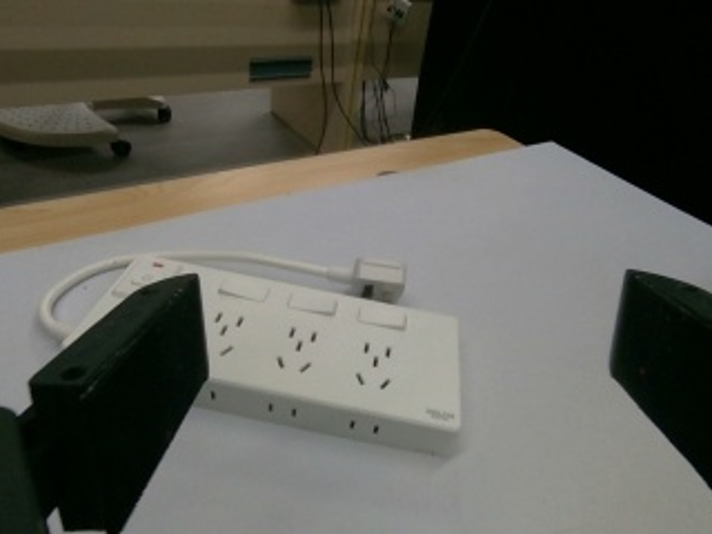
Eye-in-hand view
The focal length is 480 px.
[request] From the camera's point of view, which is nearer: pixel x=163, y=45 or pixel x=419, y=503?
[reply] pixel x=419, y=503
[request] Tell me how far into the scene pixel x=370, y=185 sits, measured from the camera. Use millimeters. Leave out the unit.
[reply] 483
[request] Pixel x=32, y=65 or pixel x=455, y=288: which one is nearer the camera?
[reply] pixel x=455, y=288
[request] What is the Euclidean distance between pixel x=419, y=503 and pixel x=455, y=288? Use millimeters. Leave out the unit.
[reply] 176
[request] Quick sanity check: pixel x=136, y=457 more than 200 millimeters out from the camera? Reply YES or NO.
[reply] NO.
